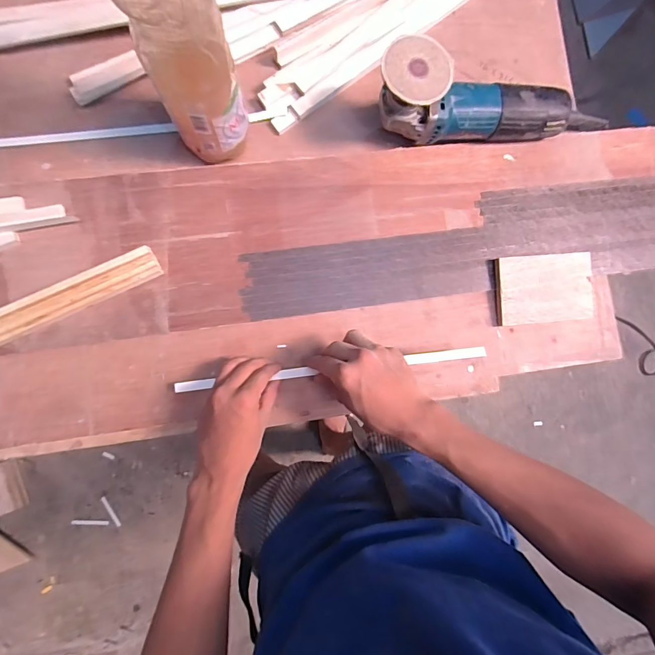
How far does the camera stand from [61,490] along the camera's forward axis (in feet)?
4.15

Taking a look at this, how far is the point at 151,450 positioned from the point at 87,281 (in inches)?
39.47

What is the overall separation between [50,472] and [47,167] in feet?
3.71

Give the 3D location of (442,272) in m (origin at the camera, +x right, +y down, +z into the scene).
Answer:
(0.153, -0.073, 0.524)

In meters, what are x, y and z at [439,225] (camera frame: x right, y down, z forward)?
(0.148, -0.135, 0.521)

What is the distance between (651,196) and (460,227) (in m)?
0.29

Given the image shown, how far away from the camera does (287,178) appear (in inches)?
20.05

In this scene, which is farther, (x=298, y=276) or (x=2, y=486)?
(x=2, y=486)

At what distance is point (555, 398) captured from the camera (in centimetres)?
144.2

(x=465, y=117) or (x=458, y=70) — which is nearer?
(x=465, y=117)

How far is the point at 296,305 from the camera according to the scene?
0.51m

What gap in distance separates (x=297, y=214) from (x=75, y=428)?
0.38 meters

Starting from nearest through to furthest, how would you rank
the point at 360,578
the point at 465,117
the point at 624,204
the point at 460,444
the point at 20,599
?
the point at 360,578 → the point at 460,444 → the point at 465,117 → the point at 624,204 → the point at 20,599

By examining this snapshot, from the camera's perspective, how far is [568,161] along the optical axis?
1.783 ft

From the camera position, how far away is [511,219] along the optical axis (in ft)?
1.75

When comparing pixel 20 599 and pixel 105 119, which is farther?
pixel 20 599

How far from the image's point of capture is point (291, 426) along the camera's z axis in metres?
1.36

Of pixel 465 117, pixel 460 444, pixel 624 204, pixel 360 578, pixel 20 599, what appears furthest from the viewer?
pixel 20 599

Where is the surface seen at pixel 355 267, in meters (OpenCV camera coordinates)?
(0.037, -0.079, 0.517)

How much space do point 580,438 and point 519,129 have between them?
1.32 metres

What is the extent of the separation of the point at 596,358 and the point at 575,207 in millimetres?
209

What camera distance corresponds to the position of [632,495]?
1.43m

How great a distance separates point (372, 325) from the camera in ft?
1.70
